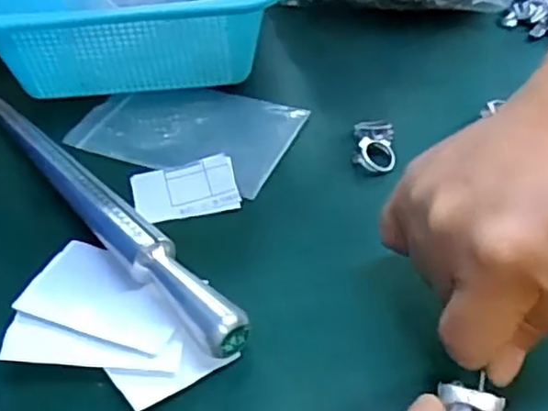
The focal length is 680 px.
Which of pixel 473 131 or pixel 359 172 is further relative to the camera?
pixel 359 172

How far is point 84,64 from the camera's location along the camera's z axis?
39.8cm

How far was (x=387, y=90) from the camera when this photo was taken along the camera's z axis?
16.74 inches

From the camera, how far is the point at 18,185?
0.367 metres

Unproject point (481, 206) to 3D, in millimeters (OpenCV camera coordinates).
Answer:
(70, 0, 229)

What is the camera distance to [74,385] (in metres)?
0.279

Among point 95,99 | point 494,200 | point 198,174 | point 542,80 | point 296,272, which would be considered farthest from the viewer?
point 95,99

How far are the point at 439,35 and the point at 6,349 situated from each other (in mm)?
338

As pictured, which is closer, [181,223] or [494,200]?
[494,200]

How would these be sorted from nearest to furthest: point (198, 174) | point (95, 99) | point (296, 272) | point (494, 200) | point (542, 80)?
point (494, 200), point (542, 80), point (296, 272), point (198, 174), point (95, 99)

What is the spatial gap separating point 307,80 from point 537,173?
0.736 ft

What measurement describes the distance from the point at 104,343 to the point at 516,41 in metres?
0.329

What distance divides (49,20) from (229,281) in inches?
6.60

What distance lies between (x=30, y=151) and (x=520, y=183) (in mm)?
262

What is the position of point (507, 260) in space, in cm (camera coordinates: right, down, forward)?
(7.5, 1.8, 21.9)

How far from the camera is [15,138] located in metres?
0.385

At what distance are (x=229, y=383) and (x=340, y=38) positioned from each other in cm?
27.5

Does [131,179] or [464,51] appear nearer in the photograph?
[131,179]

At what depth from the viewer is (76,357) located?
278mm

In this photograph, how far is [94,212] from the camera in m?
0.333

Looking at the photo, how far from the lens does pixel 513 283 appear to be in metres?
0.222

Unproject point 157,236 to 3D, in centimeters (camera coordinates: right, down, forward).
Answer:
(-5.4, 1.4, 31.1)

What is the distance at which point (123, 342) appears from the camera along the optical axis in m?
0.287
